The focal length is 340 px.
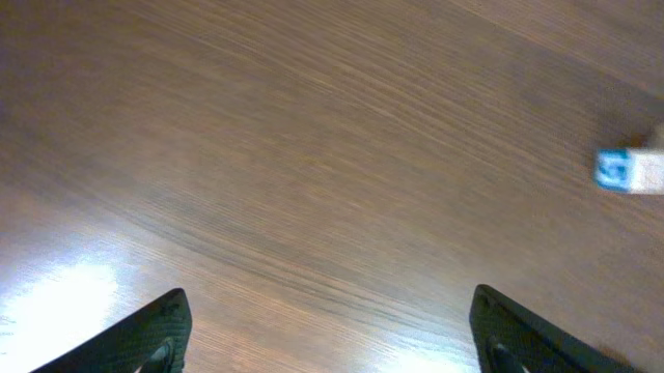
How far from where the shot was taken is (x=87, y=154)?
0.275m

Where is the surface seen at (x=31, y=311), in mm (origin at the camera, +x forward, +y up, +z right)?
(288, -107, -260)

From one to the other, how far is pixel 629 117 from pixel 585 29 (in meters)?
0.082

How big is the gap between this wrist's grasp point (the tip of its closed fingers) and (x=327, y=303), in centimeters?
20.6

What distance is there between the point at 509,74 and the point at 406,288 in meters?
0.198

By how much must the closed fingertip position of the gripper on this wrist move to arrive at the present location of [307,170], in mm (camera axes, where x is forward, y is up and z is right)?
(183, 47, -20)

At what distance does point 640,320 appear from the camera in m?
0.295

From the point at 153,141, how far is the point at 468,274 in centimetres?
28.7

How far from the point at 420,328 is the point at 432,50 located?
0.774 ft

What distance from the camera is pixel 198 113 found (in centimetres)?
27.3

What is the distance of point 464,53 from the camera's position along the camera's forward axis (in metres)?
0.271

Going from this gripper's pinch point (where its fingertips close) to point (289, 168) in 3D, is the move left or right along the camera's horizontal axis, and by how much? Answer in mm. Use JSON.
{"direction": "left", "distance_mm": 34}

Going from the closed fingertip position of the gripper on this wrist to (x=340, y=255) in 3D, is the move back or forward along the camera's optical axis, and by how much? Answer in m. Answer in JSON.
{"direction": "forward", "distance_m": 0.191}

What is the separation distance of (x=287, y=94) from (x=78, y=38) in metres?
0.173

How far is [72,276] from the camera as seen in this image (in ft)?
0.935

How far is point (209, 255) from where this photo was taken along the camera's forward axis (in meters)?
0.285

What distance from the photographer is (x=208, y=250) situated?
0.932ft

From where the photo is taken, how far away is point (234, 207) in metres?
0.281

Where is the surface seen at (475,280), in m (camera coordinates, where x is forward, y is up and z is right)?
(0.290, -0.081, 0.123)

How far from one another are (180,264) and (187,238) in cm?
2.4

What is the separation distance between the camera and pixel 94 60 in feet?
0.878

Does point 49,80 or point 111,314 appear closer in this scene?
point 49,80

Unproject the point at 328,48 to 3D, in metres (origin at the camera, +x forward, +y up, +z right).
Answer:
(0.269, 0.111, -0.004)
